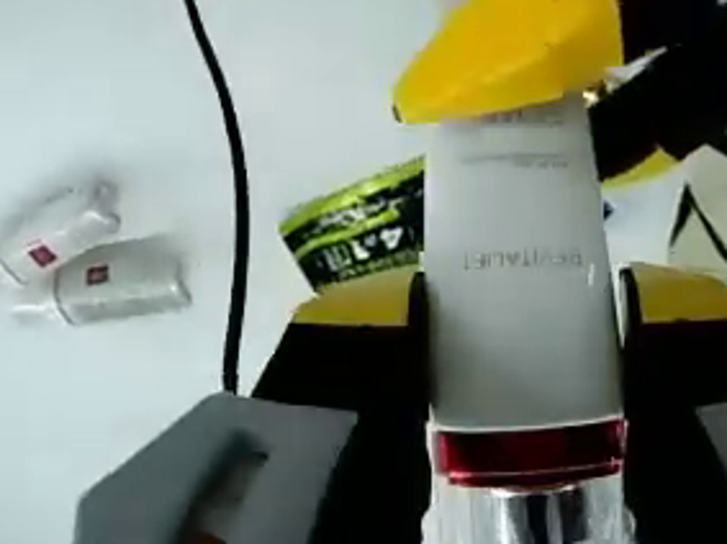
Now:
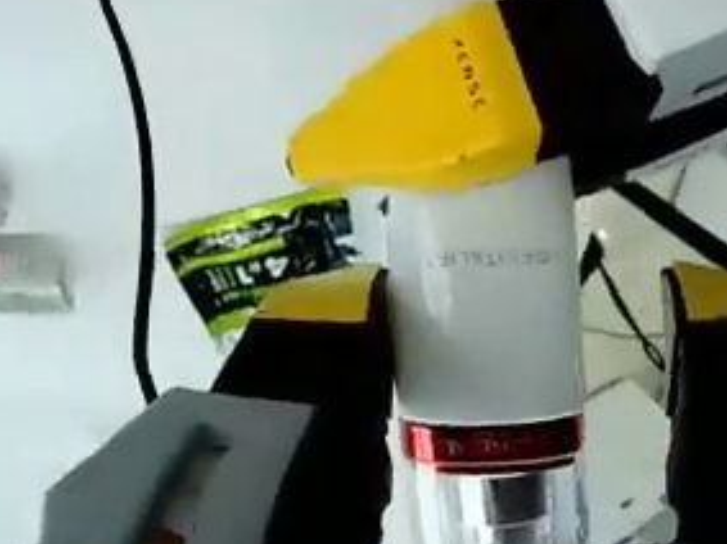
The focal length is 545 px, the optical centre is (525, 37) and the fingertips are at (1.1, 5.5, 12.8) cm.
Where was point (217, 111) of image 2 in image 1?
[312, 96]
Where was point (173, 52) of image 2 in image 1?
[258, 47]
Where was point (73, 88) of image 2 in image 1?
[163, 95]
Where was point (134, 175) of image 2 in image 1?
[227, 174]
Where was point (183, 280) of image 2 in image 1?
[301, 263]
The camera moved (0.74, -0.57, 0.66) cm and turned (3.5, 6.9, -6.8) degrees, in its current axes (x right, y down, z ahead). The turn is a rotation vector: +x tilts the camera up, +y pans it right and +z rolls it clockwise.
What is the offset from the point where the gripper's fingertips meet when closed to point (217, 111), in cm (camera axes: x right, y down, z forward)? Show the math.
In image 1: (312, 96)
Lens distortion: too large to triangulate
Estimated depth ≈ 23.7 cm
Right of the camera ≈ -15.3 cm
Down from the camera ≈ 3.7 cm
From the fingertips = (right, down, depth) - fingertips = (-15.3, 3.7, 23.7) - (1.1, 5.5, 12.8) = (-16.4, -1.8, 10.9) cm
Between the fingers? no
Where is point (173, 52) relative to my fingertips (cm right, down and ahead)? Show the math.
In image 1: (258, 47)
Lens distortion: too large to triangulate
Estimated depth ≈ 21.5 cm
Right of the camera ≈ -16.4 cm
Down from the camera ≈ 0.7 cm
From the fingertips = (right, down, depth) - fingertips = (-16.4, 0.7, 21.5) - (1.1, 5.5, 12.8) = (-17.5, -4.8, 8.7) cm
Between the fingers? no
